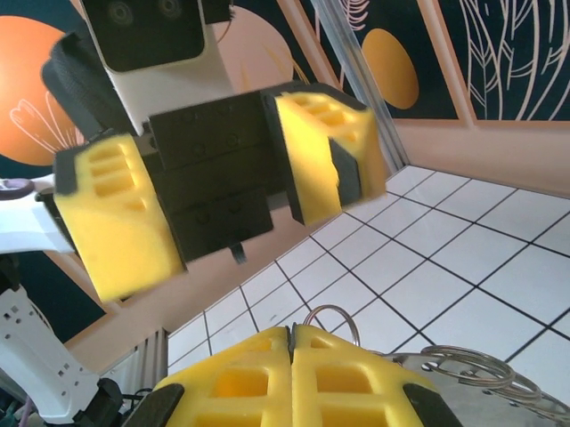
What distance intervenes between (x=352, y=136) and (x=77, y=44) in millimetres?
178

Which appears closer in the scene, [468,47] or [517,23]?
[517,23]

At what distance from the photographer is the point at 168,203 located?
0.15m

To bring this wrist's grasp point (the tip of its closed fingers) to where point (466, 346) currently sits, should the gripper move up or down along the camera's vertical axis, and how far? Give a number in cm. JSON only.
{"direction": "down", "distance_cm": 11.9}

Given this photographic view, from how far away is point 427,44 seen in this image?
60.4 cm

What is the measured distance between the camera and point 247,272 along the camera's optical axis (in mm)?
863

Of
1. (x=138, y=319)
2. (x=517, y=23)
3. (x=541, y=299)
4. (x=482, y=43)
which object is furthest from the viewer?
(x=138, y=319)

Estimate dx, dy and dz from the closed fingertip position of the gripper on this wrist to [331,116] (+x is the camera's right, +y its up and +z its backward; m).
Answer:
(0.015, 0.071, -0.034)

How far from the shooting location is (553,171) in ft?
1.75

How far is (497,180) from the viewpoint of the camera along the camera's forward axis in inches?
25.17

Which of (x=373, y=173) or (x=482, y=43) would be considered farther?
(x=482, y=43)

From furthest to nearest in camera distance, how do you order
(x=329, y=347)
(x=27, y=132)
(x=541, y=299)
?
(x=27, y=132)
(x=541, y=299)
(x=329, y=347)

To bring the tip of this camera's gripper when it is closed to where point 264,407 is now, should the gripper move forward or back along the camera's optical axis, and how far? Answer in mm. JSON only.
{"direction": "back", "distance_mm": 36}

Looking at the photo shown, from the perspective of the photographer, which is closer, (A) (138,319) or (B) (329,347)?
(B) (329,347)

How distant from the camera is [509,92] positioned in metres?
0.52

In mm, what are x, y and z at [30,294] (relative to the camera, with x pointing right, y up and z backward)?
(-538, -165, -737)

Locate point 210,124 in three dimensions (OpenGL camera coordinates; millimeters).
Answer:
(-32, 40, -152)

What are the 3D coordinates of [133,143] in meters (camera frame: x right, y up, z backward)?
(-0.053, 0.026, -0.124)

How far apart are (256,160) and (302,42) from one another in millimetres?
711

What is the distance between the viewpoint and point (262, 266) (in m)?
0.87

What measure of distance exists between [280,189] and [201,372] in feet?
0.39

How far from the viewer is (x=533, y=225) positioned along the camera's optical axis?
505 mm

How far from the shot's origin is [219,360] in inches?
2.82

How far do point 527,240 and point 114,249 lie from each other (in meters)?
0.55

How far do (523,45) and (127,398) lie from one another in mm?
778

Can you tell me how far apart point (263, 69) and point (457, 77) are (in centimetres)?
39.2

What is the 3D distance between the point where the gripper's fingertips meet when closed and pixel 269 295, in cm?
63.9
